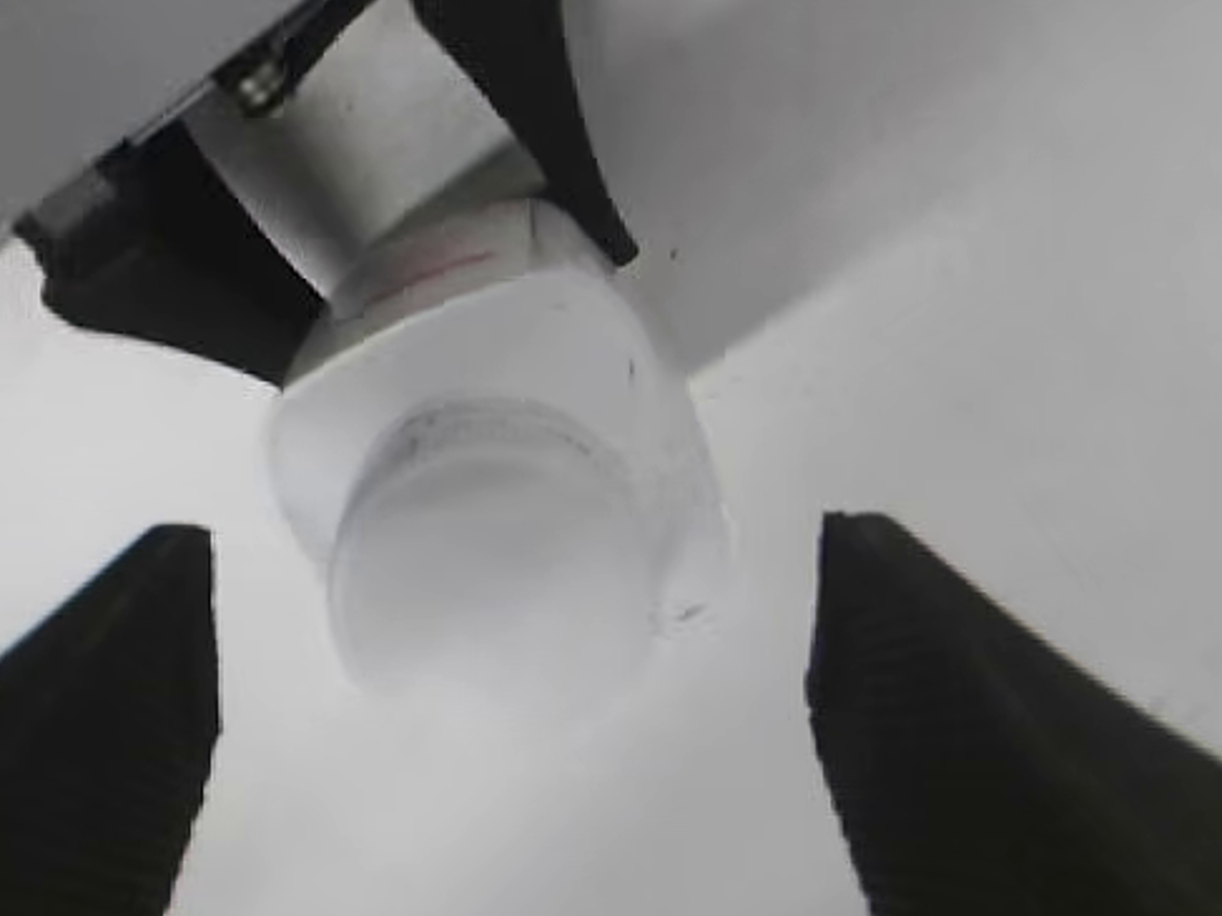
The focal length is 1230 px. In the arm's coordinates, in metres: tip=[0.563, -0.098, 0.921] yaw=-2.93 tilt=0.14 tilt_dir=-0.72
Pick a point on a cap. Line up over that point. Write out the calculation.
Cap: at (488, 548)
Where the gripper would land: (532, 489)
Gap right in the picture ≈ -0.006 m
Gap up in the picture ≈ -0.007 m
Picture right, in the arm's axes = (cos(yaw), sin(yaw)) = (cos(-2.93), sin(-2.93)) = (-0.978, -0.210)
Picture up, in the arm's axes = (-sin(yaw), cos(yaw)) = (0.210, -0.978)
Move = gap right × picture right + gap up × picture up = -0.006 × (-0.978, -0.210) + (-0.007) × (0.210, -0.978) = (0.004, 0.008) m
Goal = tip + move = (0.563, -0.098) + (0.004, 0.008) = (0.567, -0.090) m
Distance to move = √(0.004² + 0.008²) = 0.009 m
Lined up before the move (within 0.02 m)? 0.009 < 0.02, so yes
